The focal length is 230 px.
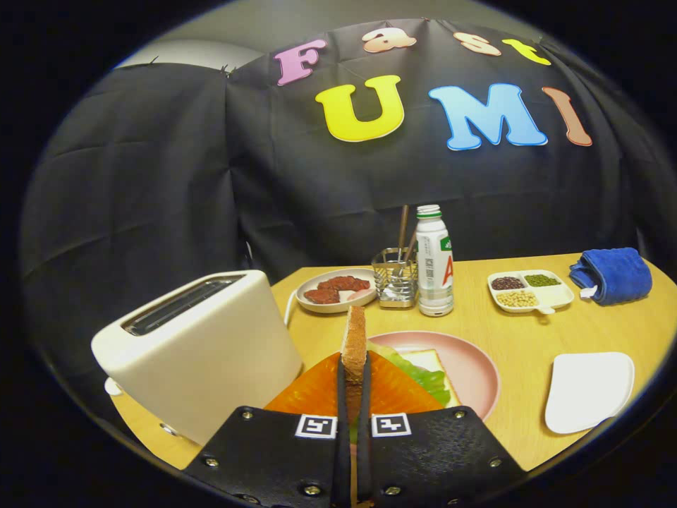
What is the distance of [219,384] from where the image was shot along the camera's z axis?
0.484 ft

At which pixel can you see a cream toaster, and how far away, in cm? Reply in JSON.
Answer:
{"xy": [203, 346], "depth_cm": 14.8}

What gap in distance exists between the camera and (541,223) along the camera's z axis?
0.527 meters

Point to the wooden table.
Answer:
[605,324]

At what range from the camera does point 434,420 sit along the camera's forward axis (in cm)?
5.6

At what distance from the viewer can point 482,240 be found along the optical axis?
63.8cm

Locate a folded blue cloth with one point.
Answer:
[612,275]

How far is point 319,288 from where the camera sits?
568 millimetres

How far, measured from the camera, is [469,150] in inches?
22.44

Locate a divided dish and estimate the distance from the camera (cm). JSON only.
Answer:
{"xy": [529, 289], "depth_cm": 31.7}

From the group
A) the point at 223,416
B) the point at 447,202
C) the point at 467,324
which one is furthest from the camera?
the point at 447,202

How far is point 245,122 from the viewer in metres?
0.825

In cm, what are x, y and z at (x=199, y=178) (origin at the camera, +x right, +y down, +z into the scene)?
(-57.7, -36.0, 78.2)

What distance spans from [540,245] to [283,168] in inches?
38.68

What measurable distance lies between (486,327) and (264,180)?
3.027 feet

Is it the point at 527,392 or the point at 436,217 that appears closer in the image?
the point at 527,392

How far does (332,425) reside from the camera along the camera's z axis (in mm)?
59

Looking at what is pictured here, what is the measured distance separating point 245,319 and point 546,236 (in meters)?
0.850

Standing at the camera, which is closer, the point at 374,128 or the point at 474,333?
the point at 474,333

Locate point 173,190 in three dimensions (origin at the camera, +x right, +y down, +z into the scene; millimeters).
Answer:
(-631, -279, 683)

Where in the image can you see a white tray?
(587, 391)

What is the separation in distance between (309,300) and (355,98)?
0.790 metres

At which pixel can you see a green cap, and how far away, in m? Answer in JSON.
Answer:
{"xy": [429, 213], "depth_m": 0.330}
